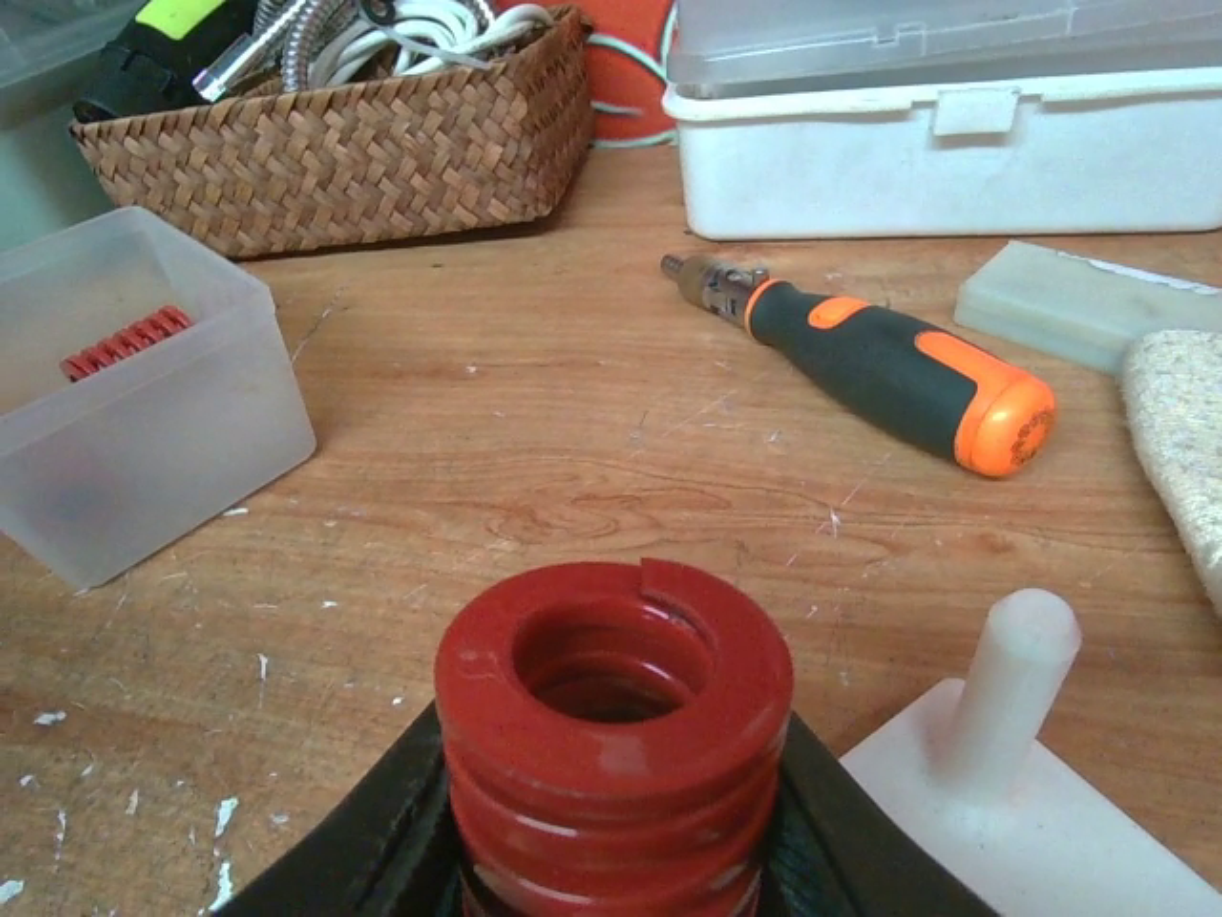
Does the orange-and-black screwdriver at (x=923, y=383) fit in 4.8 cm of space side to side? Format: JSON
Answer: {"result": true}
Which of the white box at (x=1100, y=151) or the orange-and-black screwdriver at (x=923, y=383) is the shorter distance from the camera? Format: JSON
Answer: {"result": "orange-and-black screwdriver"}
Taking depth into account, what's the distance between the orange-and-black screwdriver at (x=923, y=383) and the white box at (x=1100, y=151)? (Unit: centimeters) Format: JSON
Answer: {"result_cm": 17.6}
